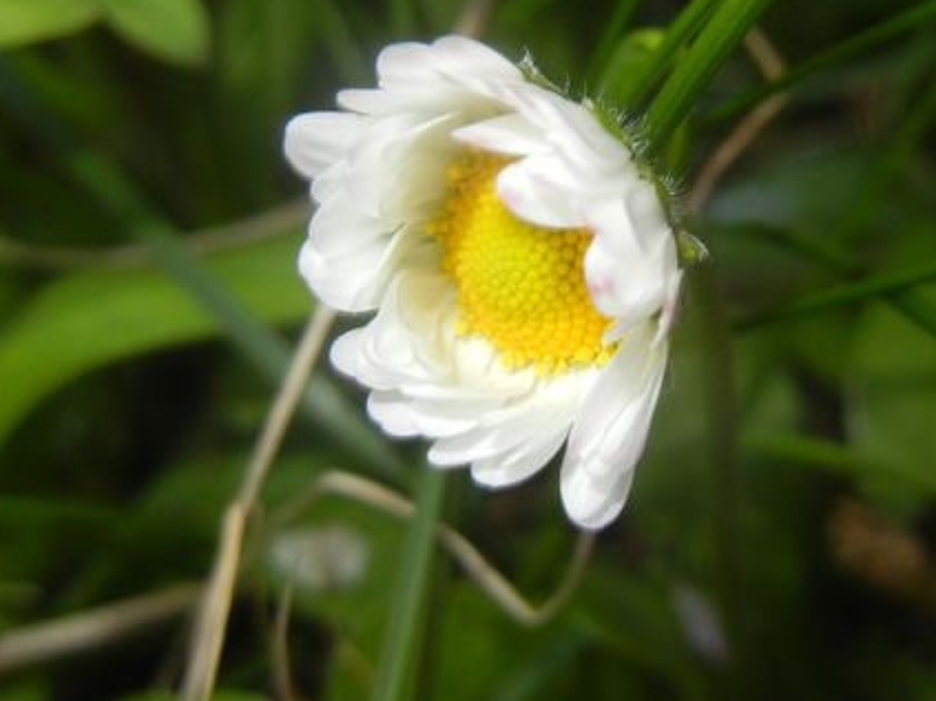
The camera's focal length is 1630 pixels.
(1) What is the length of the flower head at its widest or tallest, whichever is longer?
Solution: 17 mm.
